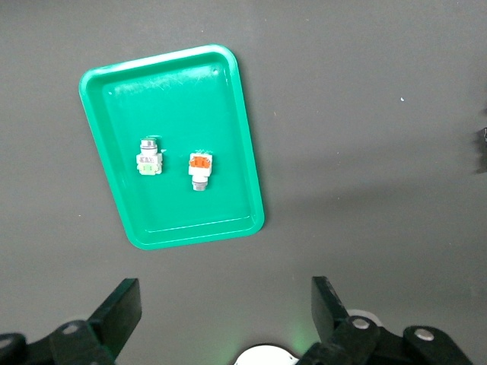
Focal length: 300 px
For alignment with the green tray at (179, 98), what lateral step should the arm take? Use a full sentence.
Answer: Centering the tool tip on the green tray at (179, 98) calls for a sideways translation of 4.1 inches left.
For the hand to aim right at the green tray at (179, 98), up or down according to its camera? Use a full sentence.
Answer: In the wrist camera image, pointing straight at the green tray at (179, 98) requires the gripper to move up.
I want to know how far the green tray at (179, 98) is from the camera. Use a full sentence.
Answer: The scene depth at the green tray at (179, 98) is 19.8 inches.
